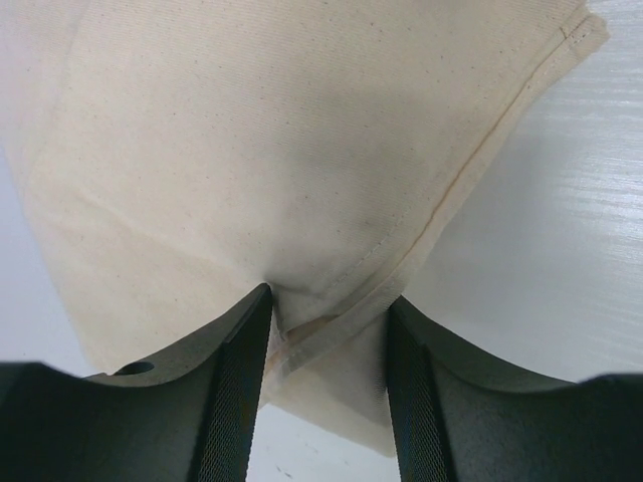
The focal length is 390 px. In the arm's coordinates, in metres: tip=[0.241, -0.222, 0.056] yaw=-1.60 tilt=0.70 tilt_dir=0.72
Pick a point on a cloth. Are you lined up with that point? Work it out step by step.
Cloth: pixel (206, 150)
Spot straight below the gripper: (325, 297)
Gap right in the picture ≈ -0.058 m
Gap up in the picture ≈ 0.050 m
Picture right, in the arm's axes = (cos(yaw), sin(yaw)) = (cos(-1.60), sin(-1.60)) = (-0.029, -1.000)
Picture up, in the arm's axes = (-sin(yaw), cos(yaw)) = (1.000, -0.029)
Move = gap right · picture right + gap up · picture up = -0.058 · (-0.029, -1.000) + 0.050 · (1.000, -0.029) = (0.052, 0.057) m
Target = tip + move = (0.241, -0.222) + (0.052, 0.057) = (0.293, -0.165) m
Distance to move = √(0.052² + 0.057²) = 0.077 m
Lined up (within 0.02 m)? 0.077 ≥ 0.02, so no
